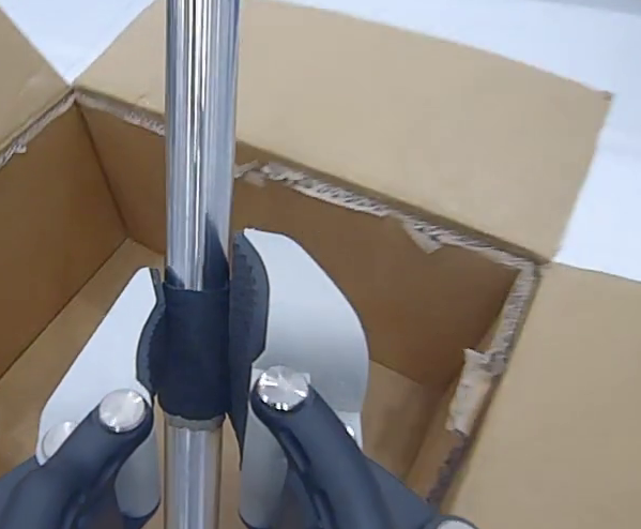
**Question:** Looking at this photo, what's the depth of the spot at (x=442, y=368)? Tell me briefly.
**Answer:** Around 0.354 meters.

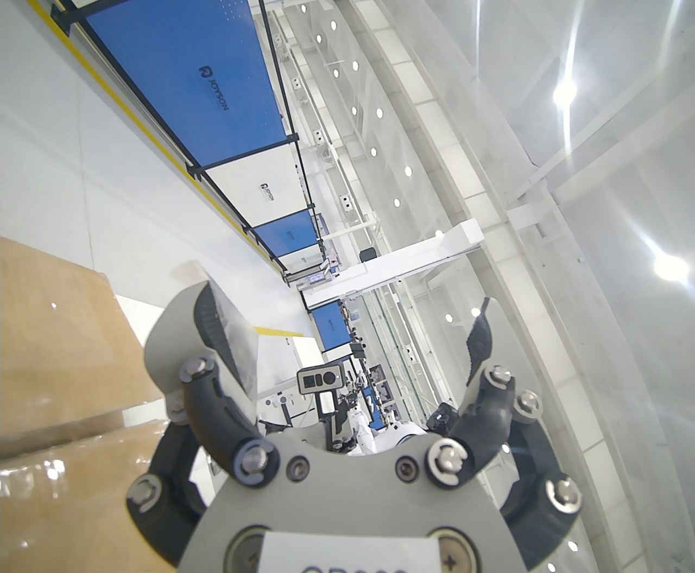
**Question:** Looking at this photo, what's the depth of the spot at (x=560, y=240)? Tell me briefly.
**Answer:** Around 7.103 meters.

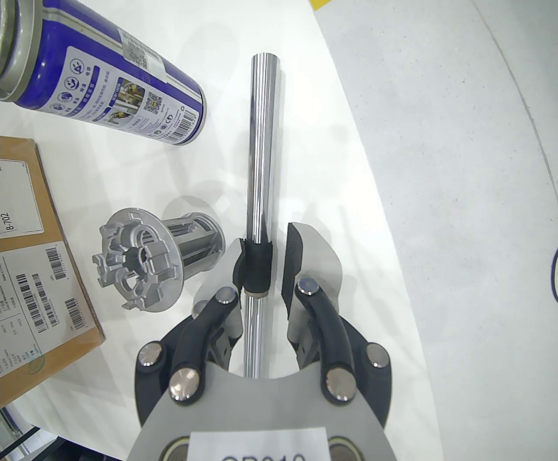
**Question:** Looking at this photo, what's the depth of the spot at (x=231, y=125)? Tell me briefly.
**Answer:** Around 0.139 meters.

